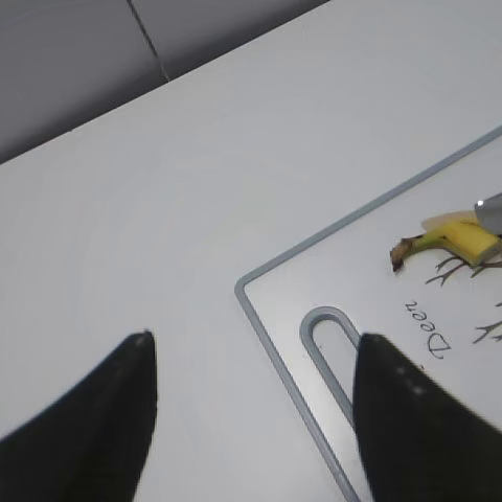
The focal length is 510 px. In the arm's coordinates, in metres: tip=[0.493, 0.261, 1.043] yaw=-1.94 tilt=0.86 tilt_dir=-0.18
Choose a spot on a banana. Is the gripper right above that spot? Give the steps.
Banana: pixel (462, 237)
Where the gripper would land: (333, 463)
Offset right in the picture ~ 0.107 m
Offset up in the picture ~ 0.148 m
Picture right, in the arm's axes = (cos(yaw), sin(yaw)) = (cos(-1.94), sin(-1.94)) = (-0.361, -0.933)
Picture up, in the arm's axes = (-sin(yaw), cos(yaw)) = (0.933, -0.361)
Move = offset right * picture right + offset up * picture up = 0.107 * (-0.361, -0.933) + 0.148 * (0.933, -0.361) = (0.099, -0.153) m
Goal = tip + move = (0.493, 0.261) + (0.099, -0.153) = (0.592, 0.108) m
Distance to move = sqrt(0.099**2 + (-0.153)**2) = 0.182 m
Lined up (within 0.02 m)? 0.182 >= 0.02, so no
